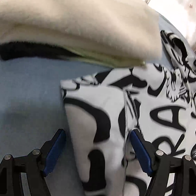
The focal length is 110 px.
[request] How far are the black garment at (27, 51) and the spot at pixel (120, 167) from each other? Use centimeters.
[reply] 18.3
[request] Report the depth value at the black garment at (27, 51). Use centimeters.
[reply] 11.8
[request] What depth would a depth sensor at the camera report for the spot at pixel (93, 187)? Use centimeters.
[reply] 7.3
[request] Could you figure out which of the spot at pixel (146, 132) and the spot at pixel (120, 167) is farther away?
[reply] spot at pixel (146, 132)
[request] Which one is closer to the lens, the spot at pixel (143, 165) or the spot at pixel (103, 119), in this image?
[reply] spot at pixel (143, 165)
